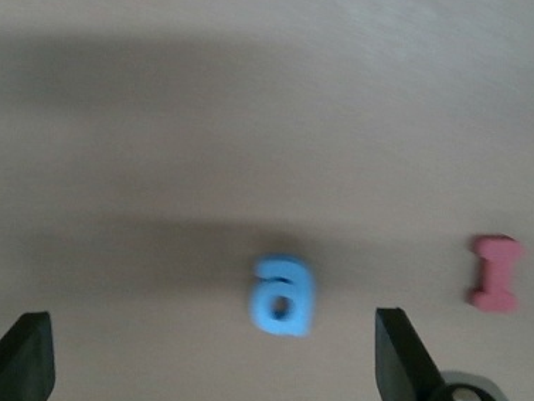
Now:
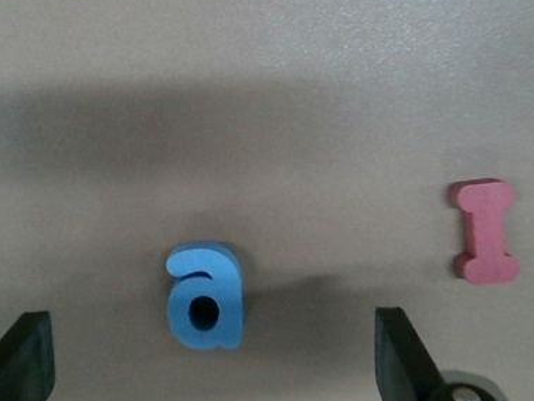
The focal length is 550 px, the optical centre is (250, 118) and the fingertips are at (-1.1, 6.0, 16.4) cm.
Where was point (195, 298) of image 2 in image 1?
[277, 297]
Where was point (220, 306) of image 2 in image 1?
[296, 305]
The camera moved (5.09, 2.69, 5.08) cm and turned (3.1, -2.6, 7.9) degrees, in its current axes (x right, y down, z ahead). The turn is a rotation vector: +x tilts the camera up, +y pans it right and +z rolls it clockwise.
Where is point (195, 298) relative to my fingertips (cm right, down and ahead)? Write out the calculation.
In image 1: (277, 297)
Lens distortion: small
With the camera's turn undone = (277, 297) rotated by (-3.1, 2.6, -7.9) degrees = (330, 324)
Shift in x = 330 − 195 = 135 px
Pixels from centre = 330 − 250 = 80 px
Depth = (focal length × move right − pixels from centre × move ahead) ÷ shift = (550 × 5.09 − 80 × 5.08) ÷ 135 = (2799.5 − 406.4) ÷ 135 = 2393.1 ÷ 135 = 17.7 cm
Right of the camera = (x − centre x) × depth ÷ focal length = (195 − 250) × 17.7 ÷ 550 = -1.8 cm
Down from the camera = (y − centre y) × depth ÷ focal length = (298 − 118) × 17.7 ÷ 550 = 5.8 cm
Offset = (right, down, depth) − fingertips = (-1.8, 5.8, 17.7) − (-1.1, 6.0, 16.4) = (-0.7, -0.2, 1.3) cm
Would closing now pinch that exact spot? maybe
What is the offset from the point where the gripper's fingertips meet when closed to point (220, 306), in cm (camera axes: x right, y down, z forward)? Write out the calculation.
In image 1: (296, 305)
Lens distortion: small
With the camera's turn undone = (296, 305) rotated by (-3.1, 2.6, -7.9) degrees = (350, 330)
Shift in x = 350 − 220 = 130 px
Pixels from centre = 350 − 250 = 100 px
Depth = (focal length × move right − pixels from centre × move ahead) ÷ shift = (550 × 5.09 − 100 × 5.08) ÷ 130 = (2799.5 − 508) ÷ 130 = 2291.5 ÷ 130 = 17.6 cm
Right of the camera = (x − centre x) × depth ÷ focal length = (220 − 250) × 17.6 ÷ 550 = -1.0 cm
Down from the camera = (y − centre y) × depth ÷ focal length = (306 − 118) × 17.6 ÷ 550 = 6.0 cm
Offset = (right, down, depth) − fingertips = (-1.0, 6.0, 17.6) − (-1.1, 6.0, 16.4) = (0.1, 0.0, 1.2) cm
Would closing now pinch that exact spot? maybe
